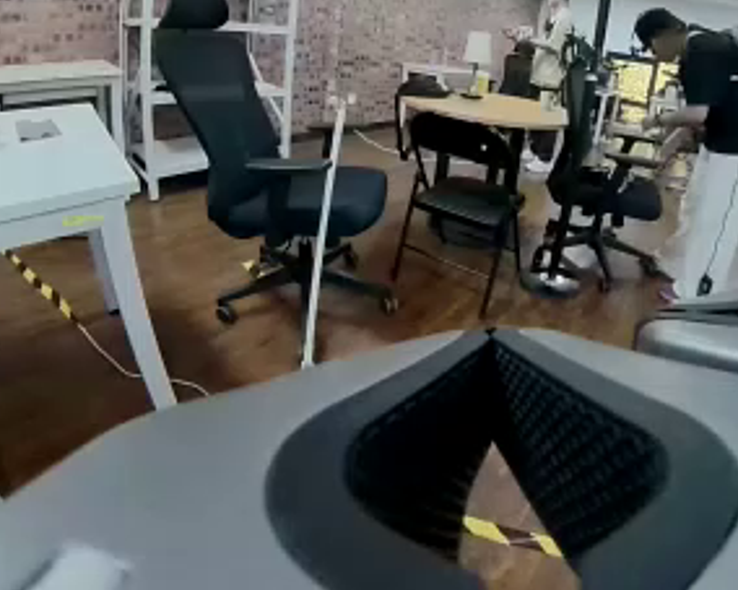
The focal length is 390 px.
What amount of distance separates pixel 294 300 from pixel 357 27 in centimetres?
292.5

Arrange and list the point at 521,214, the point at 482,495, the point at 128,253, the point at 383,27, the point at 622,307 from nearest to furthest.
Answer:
the point at 128,253
the point at 482,495
the point at 622,307
the point at 521,214
the point at 383,27

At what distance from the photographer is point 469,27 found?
4.255 metres

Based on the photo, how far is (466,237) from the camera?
2.069 m

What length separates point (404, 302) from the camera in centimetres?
167.8

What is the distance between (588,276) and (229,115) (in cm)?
173.9

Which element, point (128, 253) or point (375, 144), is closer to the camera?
point (128, 253)

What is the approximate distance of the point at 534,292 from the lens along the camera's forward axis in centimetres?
171.2

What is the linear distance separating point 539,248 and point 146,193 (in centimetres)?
232.1

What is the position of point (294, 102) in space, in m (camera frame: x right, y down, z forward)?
(-0.715, -1.604, 3.200)

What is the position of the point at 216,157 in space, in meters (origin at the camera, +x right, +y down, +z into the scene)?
(-0.492, -0.398, 1.200)

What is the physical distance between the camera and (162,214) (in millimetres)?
2195

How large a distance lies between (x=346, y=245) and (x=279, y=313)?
1.514 feet

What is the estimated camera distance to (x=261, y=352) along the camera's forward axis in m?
1.448

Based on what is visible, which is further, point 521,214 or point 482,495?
point 521,214

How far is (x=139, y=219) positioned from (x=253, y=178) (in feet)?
3.718

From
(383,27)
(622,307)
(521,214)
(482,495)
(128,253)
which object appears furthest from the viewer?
(383,27)

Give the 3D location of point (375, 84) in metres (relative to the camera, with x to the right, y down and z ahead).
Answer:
(-0.017, -2.131, 3.701)

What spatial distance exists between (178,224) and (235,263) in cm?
52.0

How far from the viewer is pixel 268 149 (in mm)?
1481

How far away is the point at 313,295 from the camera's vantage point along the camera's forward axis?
1.240 metres

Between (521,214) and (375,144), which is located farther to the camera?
(375,144)

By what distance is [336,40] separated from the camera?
312.7cm
